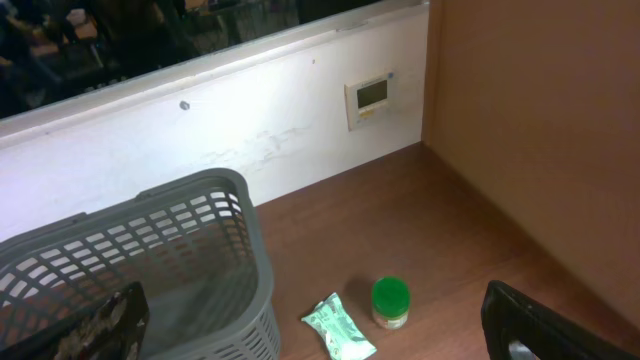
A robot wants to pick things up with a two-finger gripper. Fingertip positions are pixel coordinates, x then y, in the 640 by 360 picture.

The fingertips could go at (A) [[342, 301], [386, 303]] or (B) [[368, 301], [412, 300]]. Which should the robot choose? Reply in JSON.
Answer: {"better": "B", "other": "finger_hits_object"}

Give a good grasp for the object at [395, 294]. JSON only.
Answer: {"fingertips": [[366, 299], [415, 305]]}

